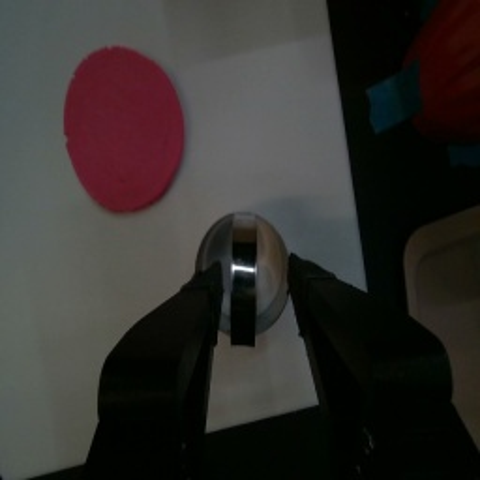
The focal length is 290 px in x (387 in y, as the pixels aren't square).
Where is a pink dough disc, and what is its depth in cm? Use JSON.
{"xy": [128, 128], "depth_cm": 18.8}
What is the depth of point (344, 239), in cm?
19.5
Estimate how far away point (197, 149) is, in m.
0.195
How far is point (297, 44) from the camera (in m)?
0.194
